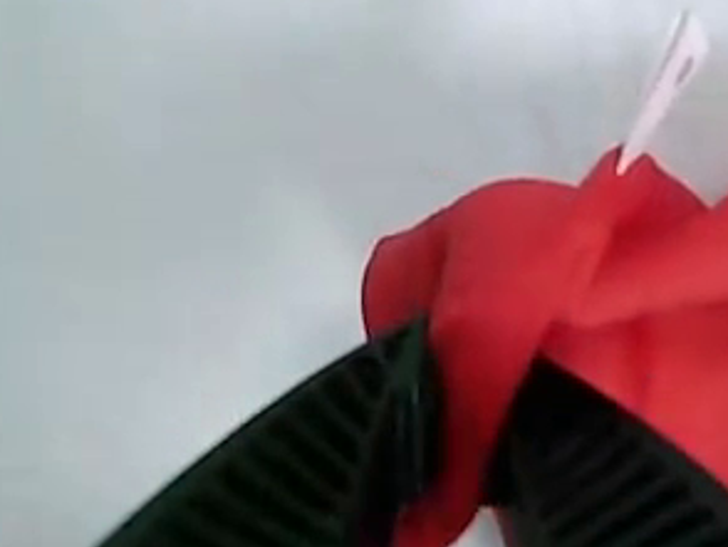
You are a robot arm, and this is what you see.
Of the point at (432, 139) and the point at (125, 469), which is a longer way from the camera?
The point at (125, 469)
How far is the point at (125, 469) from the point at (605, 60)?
Approx. 0.113 m
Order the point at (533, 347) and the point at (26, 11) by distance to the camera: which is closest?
The point at (533, 347)
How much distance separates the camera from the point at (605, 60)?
Approx. 0.175 m
